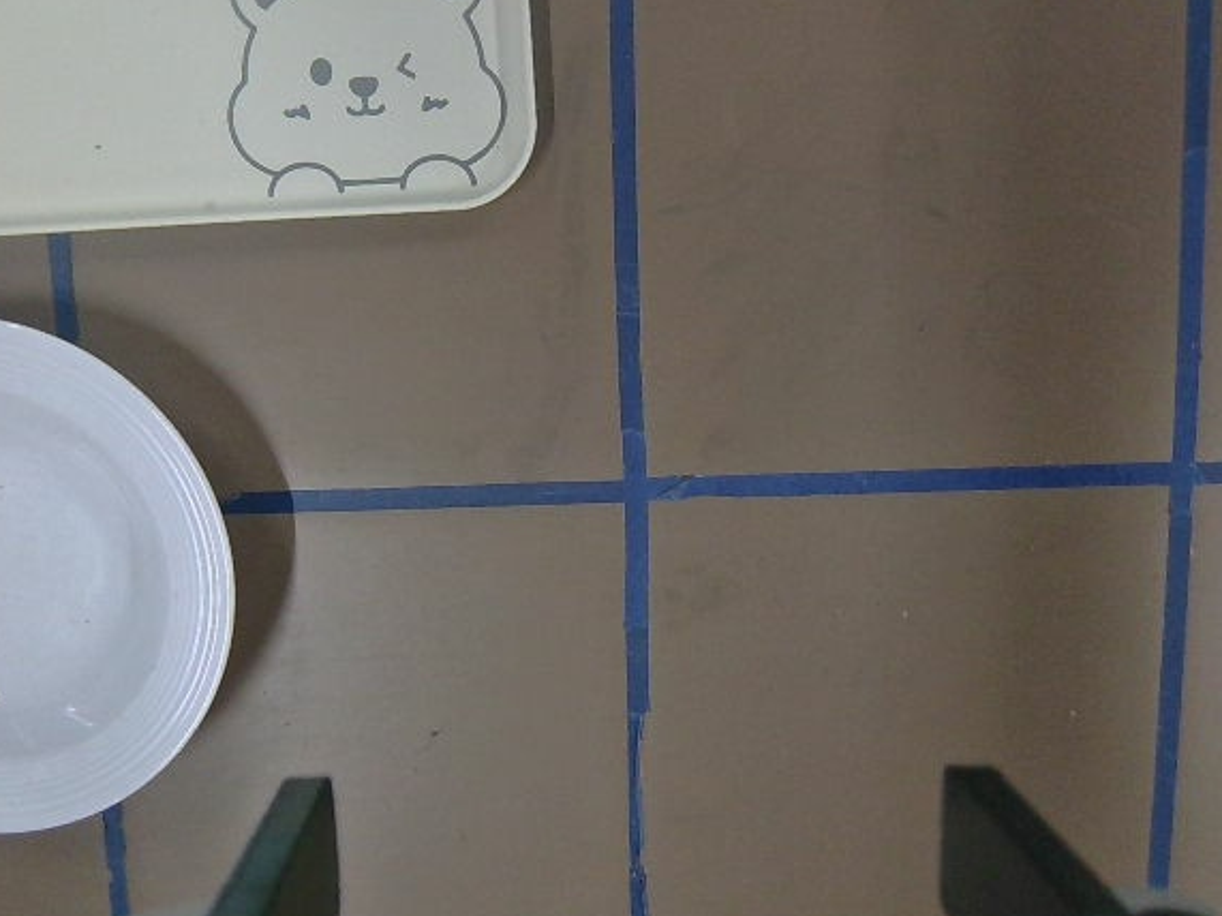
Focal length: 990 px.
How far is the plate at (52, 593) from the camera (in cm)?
43.2
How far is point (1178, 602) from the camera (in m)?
0.435
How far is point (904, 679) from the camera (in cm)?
44.2
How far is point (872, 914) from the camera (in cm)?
45.7
